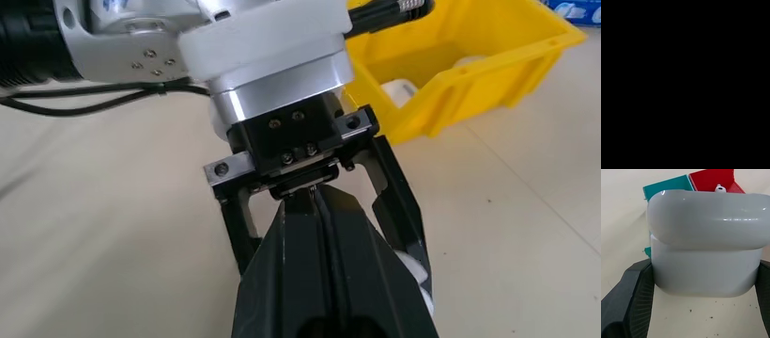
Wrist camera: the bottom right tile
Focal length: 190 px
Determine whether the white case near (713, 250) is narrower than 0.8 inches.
no
